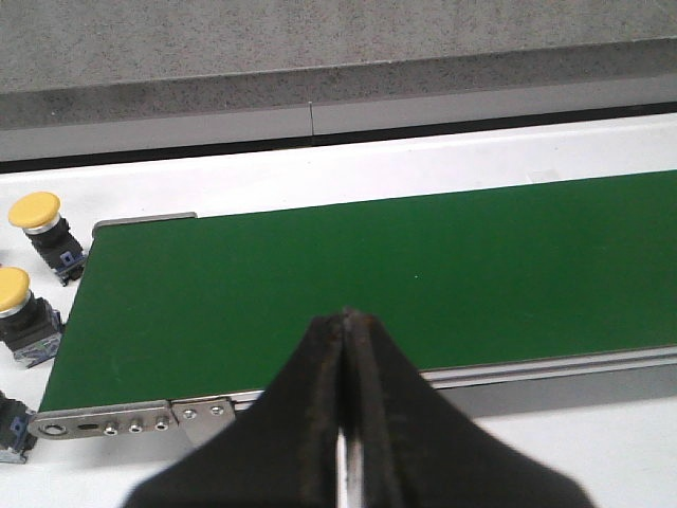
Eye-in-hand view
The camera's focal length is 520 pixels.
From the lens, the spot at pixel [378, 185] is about 52.3 centimeters away.
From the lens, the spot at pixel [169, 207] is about 51.1 centimeters away.
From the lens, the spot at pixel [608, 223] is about 37.8 centimeters away.
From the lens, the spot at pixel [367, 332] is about 10.1 centimeters away.
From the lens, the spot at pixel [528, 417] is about 35.3 centimeters away.
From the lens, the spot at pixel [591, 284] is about 34.1 centimeters away.
